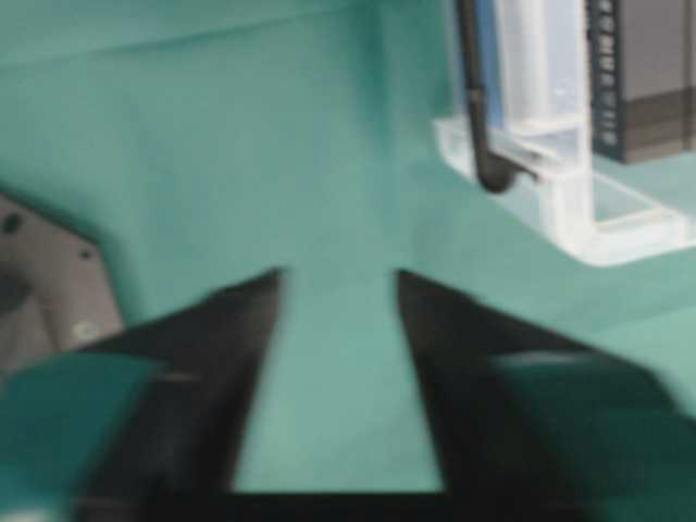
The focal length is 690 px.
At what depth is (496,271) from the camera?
0.431m

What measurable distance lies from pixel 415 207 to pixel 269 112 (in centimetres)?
10.2

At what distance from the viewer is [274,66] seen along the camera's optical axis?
368 mm

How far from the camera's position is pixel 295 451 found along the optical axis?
0.452 meters

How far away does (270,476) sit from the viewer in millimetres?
455

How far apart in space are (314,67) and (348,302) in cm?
14.0

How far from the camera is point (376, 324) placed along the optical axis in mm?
429

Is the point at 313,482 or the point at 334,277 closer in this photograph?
the point at 334,277

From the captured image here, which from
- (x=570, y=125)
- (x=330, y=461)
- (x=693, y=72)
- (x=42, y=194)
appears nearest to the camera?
(x=570, y=125)

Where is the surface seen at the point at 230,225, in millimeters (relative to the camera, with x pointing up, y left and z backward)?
(17, 60, -392)

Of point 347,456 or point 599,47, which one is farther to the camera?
point 347,456

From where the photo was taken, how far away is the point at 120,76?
0.357m

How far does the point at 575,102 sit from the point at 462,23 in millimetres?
73

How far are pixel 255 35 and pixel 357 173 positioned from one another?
94 millimetres

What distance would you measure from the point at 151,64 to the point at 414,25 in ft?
0.463

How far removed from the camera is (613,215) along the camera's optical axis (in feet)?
0.921

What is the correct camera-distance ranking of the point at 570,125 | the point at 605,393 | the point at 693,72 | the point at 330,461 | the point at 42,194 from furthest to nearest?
1. the point at 330,461
2. the point at 42,194
3. the point at 693,72
4. the point at 570,125
5. the point at 605,393

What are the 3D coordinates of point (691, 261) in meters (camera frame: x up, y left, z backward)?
(-0.004, -0.233, -0.451)

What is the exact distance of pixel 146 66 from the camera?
35.8 centimetres

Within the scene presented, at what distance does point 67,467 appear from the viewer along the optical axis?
0.101 metres

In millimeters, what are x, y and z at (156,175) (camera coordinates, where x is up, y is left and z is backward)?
(44, 97, -377)

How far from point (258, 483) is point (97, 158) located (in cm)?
23.2

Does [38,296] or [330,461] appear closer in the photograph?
[38,296]
